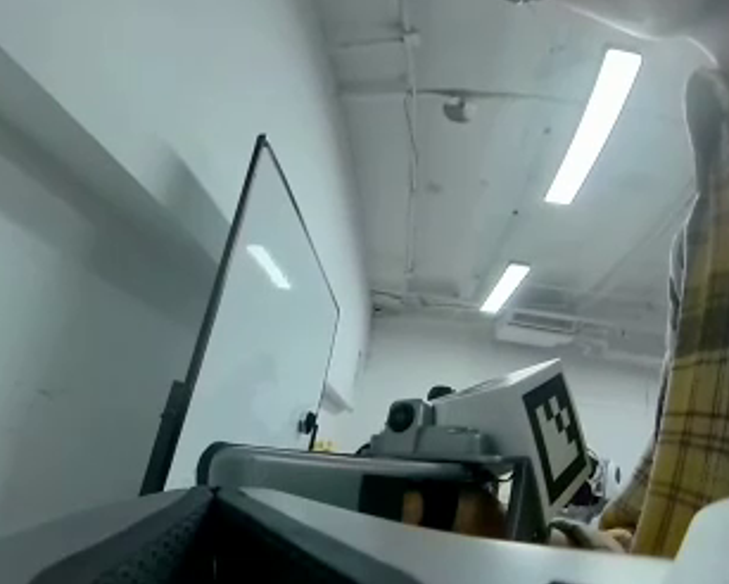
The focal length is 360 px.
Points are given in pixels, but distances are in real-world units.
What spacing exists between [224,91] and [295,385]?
0.895 meters

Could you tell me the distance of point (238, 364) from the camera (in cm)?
70.8

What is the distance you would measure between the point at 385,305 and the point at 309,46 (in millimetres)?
3589

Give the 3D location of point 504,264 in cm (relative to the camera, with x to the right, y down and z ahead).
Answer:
(144.8, -28.2, 394.1)

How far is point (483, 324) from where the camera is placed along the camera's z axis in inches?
202.96

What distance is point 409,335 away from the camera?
16.272 ft

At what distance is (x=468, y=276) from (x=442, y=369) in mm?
1355

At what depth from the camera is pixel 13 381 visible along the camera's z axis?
406mm

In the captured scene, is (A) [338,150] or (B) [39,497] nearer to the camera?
(B) [39,497]

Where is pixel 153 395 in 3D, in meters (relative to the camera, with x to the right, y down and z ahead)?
(-0.548, 0.283, 0.820)

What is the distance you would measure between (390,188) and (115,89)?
2541mm

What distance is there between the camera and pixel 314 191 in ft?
5.716

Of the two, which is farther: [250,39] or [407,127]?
[407,127]

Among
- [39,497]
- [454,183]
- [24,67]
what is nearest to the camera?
[24,67]

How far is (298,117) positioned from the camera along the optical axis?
142.0 centimetres

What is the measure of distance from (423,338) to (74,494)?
464.0 cm

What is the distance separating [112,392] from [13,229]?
450 millimetres

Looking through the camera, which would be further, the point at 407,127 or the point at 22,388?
the point at 407,127

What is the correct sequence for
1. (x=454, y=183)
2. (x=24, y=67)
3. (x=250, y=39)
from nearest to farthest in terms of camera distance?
1. (x=24, y=67)
2. (x=250, y=39)
3. (x=454, y=183)

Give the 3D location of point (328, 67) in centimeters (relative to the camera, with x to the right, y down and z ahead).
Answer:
(-11.7, -124.4, 189.0)

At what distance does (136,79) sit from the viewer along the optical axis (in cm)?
50.3

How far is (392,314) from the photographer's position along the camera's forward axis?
505.3 centimetres

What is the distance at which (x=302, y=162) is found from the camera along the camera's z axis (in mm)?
1535
